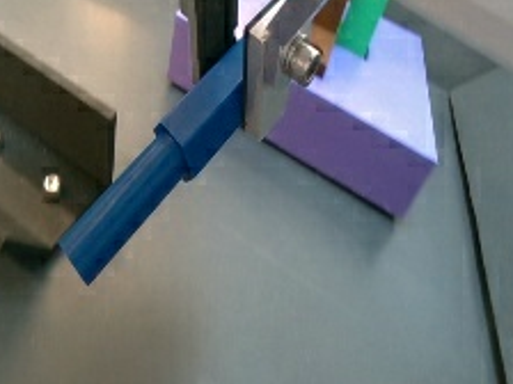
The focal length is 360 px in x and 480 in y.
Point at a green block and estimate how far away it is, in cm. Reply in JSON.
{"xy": [367, 8], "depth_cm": 33.9}
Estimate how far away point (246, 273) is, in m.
0.236
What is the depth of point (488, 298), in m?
0.281
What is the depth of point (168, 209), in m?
0.251
